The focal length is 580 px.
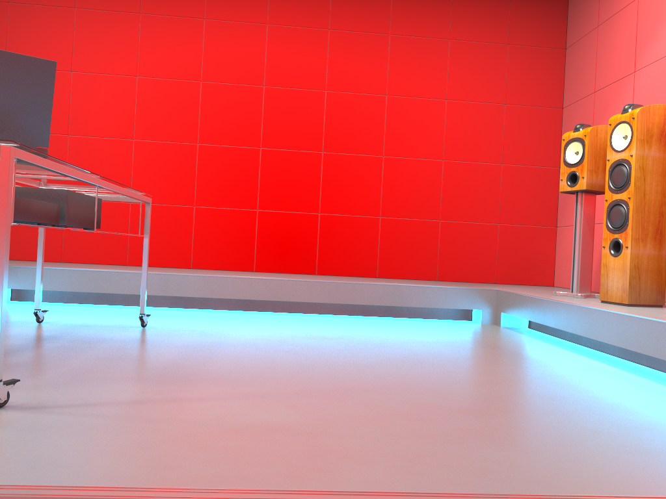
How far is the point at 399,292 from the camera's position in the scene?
3923 millimetres

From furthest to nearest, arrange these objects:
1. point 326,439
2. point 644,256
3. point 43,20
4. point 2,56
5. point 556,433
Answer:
1. point 43,20
2. point 644,256
3. point 2,56
4. point 556,433
5. point 326,439

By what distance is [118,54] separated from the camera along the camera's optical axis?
14.9ft

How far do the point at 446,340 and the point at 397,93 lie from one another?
7.83ft

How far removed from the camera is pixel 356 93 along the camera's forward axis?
4703mm

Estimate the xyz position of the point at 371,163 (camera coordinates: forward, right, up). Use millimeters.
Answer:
(4715, 311, 704)

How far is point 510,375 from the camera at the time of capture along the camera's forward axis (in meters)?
2.27

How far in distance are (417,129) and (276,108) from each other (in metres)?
1.16

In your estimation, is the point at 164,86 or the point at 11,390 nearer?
the point at 11,390

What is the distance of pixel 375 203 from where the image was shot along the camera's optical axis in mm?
4718

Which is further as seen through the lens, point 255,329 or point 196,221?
point 196,221

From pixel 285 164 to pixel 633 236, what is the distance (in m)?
2.66

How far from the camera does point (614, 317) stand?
101 inches

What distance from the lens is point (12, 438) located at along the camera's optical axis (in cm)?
127

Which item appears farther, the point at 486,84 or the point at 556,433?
the point at 486,84

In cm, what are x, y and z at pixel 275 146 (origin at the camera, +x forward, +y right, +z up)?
(465, -46, 83)

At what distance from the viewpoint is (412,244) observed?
4.74 metres

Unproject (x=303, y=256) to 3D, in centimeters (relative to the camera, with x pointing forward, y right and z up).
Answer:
(467, -24, -6)

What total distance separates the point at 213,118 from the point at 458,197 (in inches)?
82.5

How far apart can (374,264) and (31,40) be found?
10.6ft

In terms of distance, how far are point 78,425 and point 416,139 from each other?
3.84m

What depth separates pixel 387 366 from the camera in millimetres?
2318

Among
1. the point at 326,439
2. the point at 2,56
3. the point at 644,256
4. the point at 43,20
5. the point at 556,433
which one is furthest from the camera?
the point at 43,20
